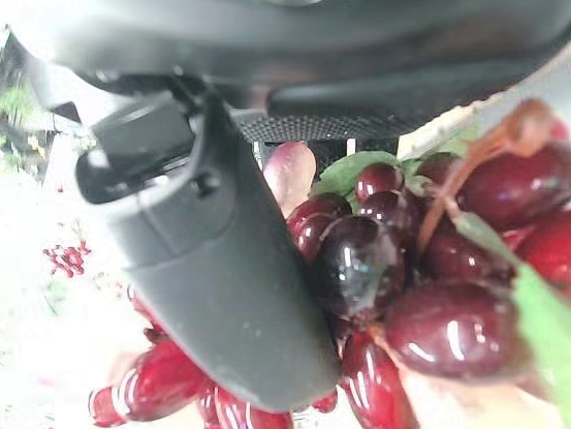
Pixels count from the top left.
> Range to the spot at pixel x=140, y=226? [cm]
About 5.5 cm from the camera.
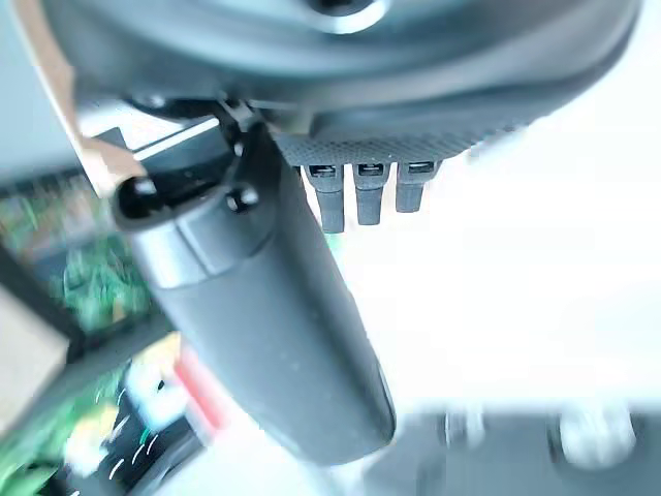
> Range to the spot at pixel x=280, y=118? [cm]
About 5.3 cm from the camera.
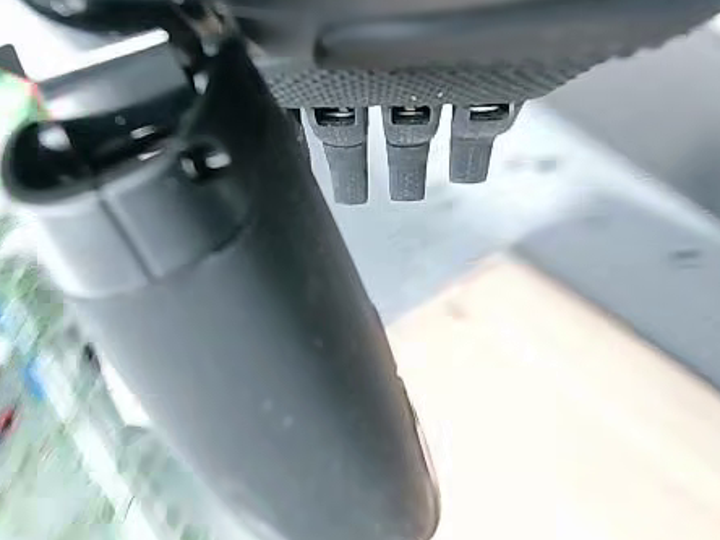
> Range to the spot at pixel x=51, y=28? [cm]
About 4.8 cm from the camera.
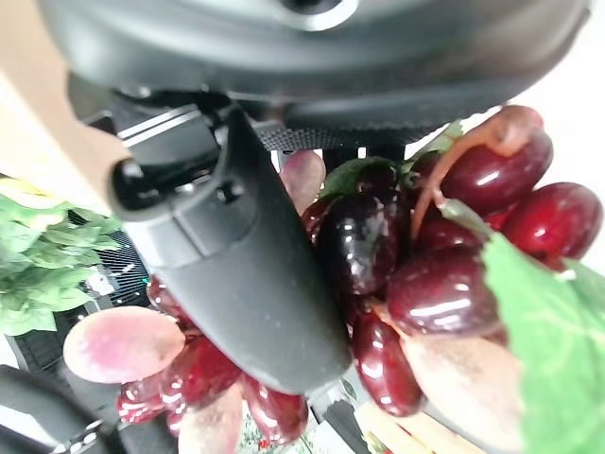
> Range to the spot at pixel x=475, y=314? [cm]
About 6.6 cm from the camera.
